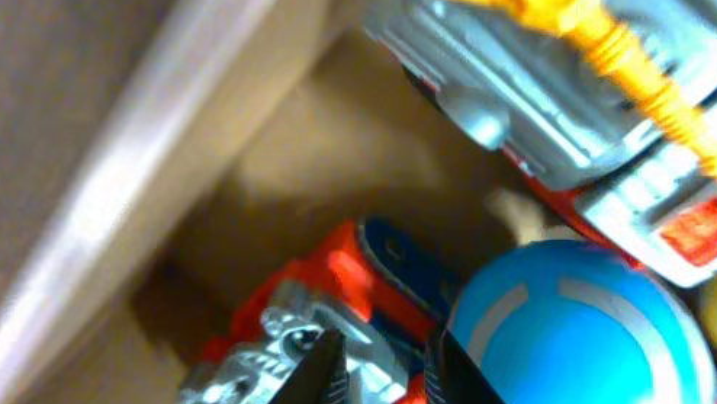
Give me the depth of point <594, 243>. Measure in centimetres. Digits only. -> 10.3
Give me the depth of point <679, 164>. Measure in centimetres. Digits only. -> 7.2
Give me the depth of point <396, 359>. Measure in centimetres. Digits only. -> 11.9
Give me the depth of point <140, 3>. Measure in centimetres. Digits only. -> 14.6
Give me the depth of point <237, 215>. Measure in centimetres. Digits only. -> 17.1
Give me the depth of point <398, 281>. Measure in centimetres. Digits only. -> 13.2
